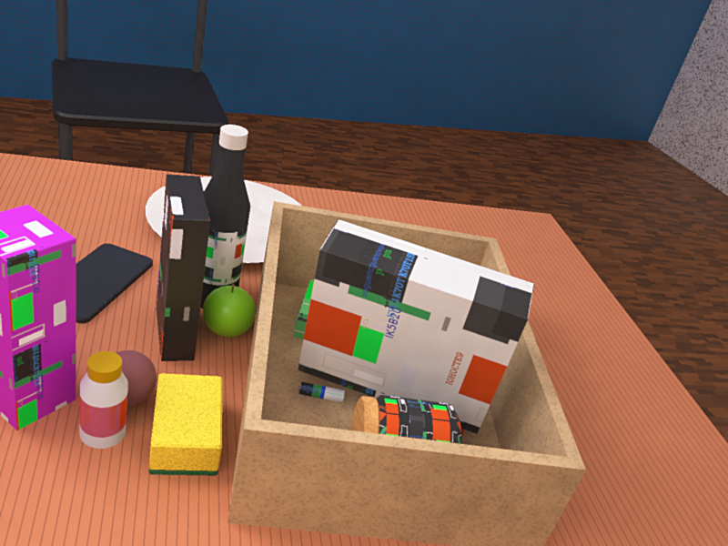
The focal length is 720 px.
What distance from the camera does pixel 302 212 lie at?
91.9 centimetres

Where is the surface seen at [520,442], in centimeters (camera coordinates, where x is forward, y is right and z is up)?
(75.0, 16.3, -17.6)

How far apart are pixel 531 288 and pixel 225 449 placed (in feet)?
1.129

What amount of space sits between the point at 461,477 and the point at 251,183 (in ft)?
2.251

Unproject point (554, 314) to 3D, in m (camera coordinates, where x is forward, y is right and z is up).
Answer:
(1.070, 0.283, -0.061)

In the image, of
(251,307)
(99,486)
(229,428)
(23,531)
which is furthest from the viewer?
(251,307)

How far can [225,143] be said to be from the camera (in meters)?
0.799

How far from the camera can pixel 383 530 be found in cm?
66.7

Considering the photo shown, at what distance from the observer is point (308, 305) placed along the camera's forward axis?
2.963 feet

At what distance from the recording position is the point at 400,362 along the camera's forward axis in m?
0.746

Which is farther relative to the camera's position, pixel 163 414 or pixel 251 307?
pixel 251 307

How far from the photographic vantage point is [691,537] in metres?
0.757

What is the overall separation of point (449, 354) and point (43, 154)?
2231 millimetres

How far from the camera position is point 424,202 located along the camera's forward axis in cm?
129.2

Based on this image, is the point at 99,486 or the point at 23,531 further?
the point at 99,486

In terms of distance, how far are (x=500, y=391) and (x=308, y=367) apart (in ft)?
0.734

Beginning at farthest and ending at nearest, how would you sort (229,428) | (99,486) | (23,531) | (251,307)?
1. (251,307)
2. (229,428)
3. (99,486)
4. (23,531)

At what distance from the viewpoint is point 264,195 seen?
3.801ft

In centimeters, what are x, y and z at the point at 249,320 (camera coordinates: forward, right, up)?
(85.0, -13.5, -5.6)

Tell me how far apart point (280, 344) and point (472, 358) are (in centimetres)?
26.1

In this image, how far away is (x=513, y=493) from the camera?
2.122 ft

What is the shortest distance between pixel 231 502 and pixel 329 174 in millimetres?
2331
